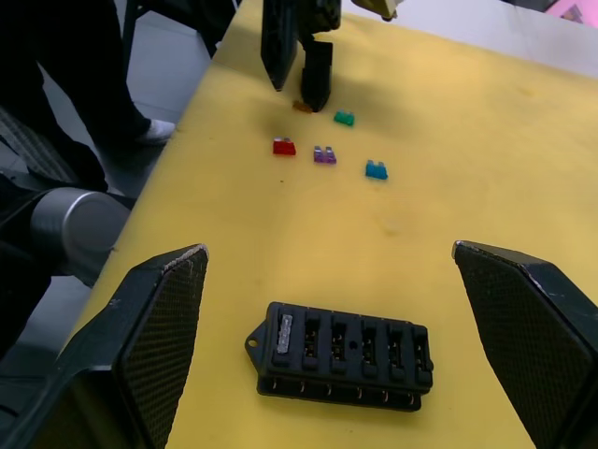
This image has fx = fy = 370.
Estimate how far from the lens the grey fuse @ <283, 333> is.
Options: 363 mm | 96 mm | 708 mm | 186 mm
186 mm
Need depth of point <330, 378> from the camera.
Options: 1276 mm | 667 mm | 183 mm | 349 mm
183 mm
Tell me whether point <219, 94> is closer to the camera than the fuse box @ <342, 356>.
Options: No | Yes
No
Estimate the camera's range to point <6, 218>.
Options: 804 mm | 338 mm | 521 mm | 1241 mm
338 mm
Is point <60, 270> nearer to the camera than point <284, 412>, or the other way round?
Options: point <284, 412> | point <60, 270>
point <284, 412>
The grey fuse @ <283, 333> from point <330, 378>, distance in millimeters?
32 mm
